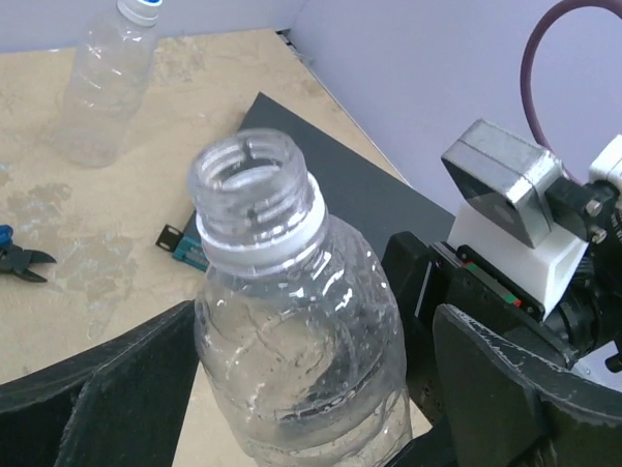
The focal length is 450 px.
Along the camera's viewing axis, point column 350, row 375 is 129 mm out.
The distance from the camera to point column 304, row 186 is 107 mm.
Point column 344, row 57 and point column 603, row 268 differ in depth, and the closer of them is point column 603, row 268.
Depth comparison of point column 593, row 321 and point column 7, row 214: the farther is point column 7, row 214.
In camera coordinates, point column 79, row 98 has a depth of 433 mm.
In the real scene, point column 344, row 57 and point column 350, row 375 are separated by 824 mm, point to point.
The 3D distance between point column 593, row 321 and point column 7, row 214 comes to 487 mm.
